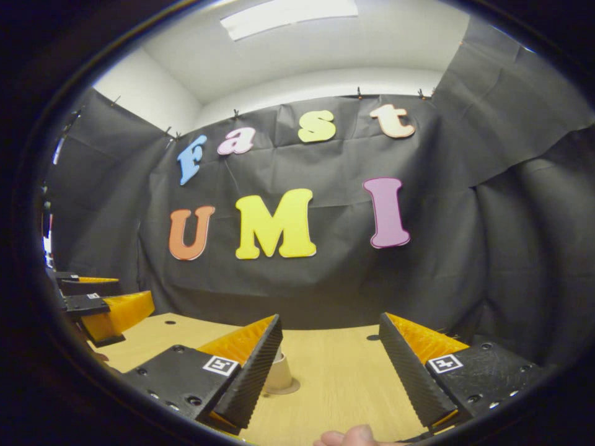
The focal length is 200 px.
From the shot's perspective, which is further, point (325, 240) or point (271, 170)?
point (271, 170)

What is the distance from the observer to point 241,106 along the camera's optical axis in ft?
6.152

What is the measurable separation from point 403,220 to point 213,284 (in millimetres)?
898

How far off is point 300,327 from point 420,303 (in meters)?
0.500

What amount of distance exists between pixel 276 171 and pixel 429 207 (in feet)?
2.404

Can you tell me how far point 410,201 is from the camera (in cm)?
69.9

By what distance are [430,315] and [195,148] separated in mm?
1798

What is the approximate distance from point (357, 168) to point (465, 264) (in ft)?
2.182

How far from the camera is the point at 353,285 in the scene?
0.699 meters

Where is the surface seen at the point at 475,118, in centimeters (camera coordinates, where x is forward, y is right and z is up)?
(49.6, 77.7, 57.6)

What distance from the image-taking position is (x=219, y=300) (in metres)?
0.818

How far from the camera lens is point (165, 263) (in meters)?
0.986

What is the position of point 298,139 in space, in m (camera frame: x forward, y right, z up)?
(1.002, -0.010, 0.514)

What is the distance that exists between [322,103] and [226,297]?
1348 mm

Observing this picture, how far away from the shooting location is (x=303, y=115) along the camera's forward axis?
104.9cm

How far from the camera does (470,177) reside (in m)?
0.618

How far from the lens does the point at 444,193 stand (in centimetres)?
66.6

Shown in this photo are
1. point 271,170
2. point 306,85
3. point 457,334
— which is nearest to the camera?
point 457,334

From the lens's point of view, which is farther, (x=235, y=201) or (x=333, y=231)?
(x=235, y=201)

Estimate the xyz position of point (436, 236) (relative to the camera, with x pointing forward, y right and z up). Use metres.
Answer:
(0.640, 0.537, -0.057)

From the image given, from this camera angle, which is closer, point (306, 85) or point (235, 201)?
point (235, 201)

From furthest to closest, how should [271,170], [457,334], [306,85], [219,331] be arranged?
[306,85]
[271,170]
[219,331]
[457,334]

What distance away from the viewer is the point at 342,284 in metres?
0.710
